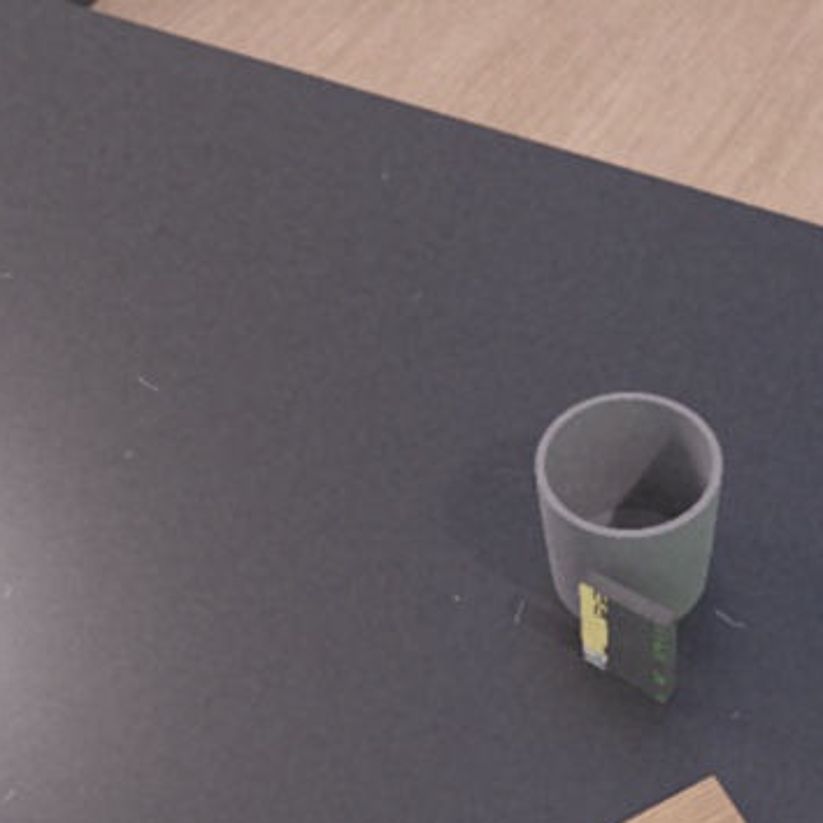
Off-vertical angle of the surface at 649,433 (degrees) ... 2
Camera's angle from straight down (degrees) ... 42
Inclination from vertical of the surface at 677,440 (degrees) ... 2
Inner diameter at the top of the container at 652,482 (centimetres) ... 8.0
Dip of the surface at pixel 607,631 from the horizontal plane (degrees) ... 90
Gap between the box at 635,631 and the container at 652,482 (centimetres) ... 0.6
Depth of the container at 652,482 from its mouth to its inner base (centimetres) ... 8.3
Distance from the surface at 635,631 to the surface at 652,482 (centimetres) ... 10.8
